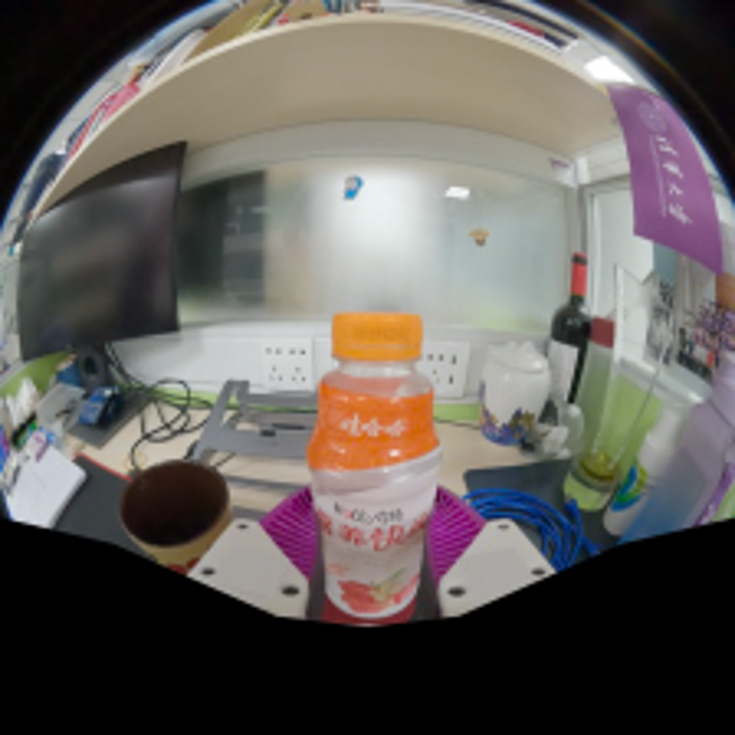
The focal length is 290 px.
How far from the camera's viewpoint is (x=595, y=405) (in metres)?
0.28

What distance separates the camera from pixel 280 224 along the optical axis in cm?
39.0

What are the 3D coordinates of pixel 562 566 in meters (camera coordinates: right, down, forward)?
(0.186, 0.192, 0.168)

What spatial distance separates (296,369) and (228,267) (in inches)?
8.20

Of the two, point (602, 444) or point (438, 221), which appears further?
point (438, 221)

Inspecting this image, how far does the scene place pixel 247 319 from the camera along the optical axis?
1.471ft

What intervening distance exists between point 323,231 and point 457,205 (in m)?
0.21

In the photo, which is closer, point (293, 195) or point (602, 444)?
point (602, 444)

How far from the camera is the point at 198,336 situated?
427 mm

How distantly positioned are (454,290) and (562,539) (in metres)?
0.38

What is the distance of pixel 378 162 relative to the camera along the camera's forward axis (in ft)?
1.15

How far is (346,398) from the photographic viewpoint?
9.5 cm

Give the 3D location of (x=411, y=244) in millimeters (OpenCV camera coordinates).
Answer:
(63, -181, 399)

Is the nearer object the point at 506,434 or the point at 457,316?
the point at 506,434

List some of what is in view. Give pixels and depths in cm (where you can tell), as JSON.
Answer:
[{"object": "cables", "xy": [142, 438]}, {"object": "dark bottle", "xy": [569, 346], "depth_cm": 34.0}, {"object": "brown cup", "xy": [172, 510], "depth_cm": 17.3}, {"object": "orange cap", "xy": [378, 336], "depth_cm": 9.4}]

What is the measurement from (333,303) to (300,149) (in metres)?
0.26

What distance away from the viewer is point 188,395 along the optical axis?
0.45 metres

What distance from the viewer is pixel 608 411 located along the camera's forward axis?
0.25 meters
